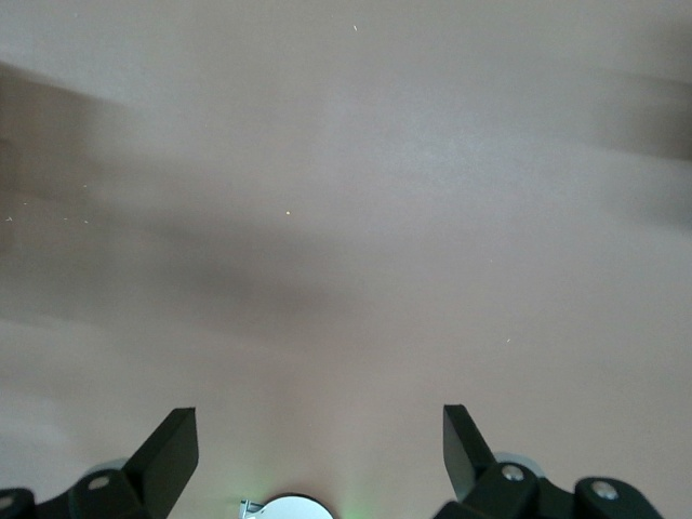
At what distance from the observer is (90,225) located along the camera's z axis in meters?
0.64

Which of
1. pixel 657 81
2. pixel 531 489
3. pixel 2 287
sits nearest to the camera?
pixel 531 489

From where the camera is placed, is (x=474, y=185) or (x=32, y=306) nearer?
(x=474, y=185)

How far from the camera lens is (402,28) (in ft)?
1.87

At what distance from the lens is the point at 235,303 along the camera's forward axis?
65.2 centimetres

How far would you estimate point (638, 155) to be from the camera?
1.913ft

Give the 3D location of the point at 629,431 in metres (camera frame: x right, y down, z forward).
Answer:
(0.447, 0.272, 0.658)

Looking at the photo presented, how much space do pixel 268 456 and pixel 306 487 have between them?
8.4 cm

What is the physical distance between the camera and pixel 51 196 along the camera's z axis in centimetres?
63.4

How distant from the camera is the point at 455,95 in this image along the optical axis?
0.58 m

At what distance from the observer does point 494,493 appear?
9.7cm

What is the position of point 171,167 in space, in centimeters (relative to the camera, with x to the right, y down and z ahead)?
(-26.3, -14.0, 61.8)

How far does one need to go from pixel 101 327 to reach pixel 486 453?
0.71m

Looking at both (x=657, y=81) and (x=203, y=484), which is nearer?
(x=657, y=81)

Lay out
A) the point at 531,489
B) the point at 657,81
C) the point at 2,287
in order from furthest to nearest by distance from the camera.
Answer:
the point at 2,287, the point at 657,81, the point at 531,489

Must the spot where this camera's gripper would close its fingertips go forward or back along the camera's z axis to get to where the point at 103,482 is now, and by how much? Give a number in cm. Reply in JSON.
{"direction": "back", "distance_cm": 6.1}

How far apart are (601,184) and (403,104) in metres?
0.30

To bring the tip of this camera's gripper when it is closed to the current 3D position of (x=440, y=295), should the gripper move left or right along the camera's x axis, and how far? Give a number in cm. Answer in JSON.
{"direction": "right", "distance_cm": 15.0}

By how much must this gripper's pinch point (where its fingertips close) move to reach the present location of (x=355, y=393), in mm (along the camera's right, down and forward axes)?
(21, 151, 505)

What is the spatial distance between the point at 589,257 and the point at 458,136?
0.26 m

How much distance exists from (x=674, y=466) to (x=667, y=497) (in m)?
0.06

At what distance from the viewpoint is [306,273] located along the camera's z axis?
0.64 metres

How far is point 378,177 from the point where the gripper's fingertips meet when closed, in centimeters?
48.1

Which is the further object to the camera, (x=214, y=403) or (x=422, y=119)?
(x=214, y=403)

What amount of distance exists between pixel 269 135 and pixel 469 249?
0.34 m

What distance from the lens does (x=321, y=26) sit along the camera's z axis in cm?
57.3

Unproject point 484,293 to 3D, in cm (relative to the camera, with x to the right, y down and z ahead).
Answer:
(20.5, 4.9, 63.0)
